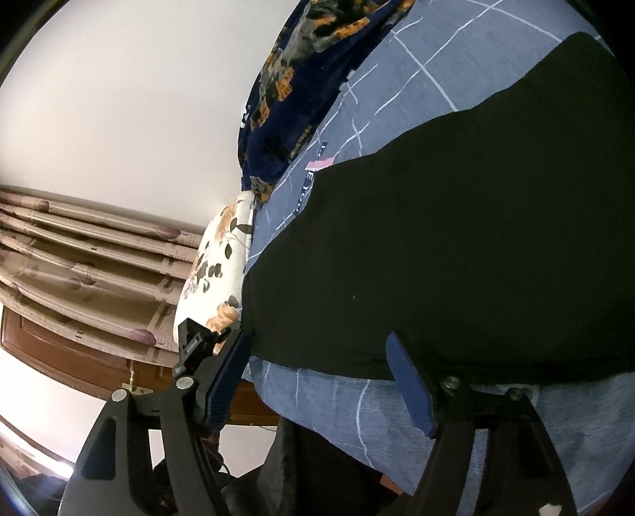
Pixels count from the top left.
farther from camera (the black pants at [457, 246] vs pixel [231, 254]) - Pixel [231, 254]
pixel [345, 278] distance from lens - 8 inches
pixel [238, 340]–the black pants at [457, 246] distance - 5 inches
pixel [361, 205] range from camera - 8 inches
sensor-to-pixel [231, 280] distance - 29 inches
